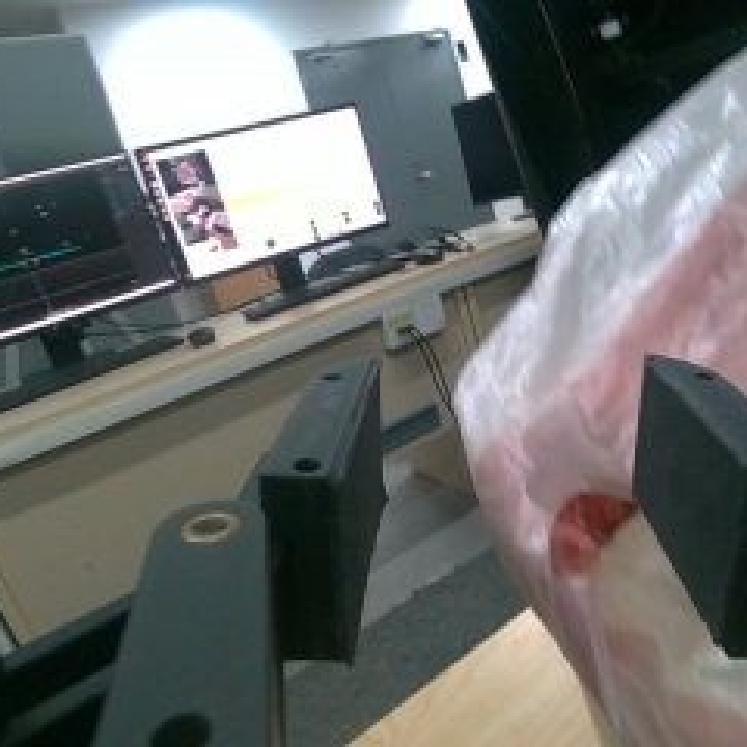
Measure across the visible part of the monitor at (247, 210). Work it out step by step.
Actual size ~ 59.0 cm
Edges: (164, 229), (377, 183)
Apparent size = sqrt((377 - 164)**2 + (229 - 183)**2) = 218 px
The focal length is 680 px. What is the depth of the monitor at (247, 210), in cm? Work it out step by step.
Distance = focal length * actual size / apparent size = 680 * 59.0 / 218 = 184.0 cm
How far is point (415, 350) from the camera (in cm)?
165.7
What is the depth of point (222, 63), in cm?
423.1
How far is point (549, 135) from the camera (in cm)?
144.6
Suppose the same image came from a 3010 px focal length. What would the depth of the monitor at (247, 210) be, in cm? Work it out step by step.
Distance = focal length * actual size / apparent size = 3010 * 59.0 / 218 = 814.6 cm
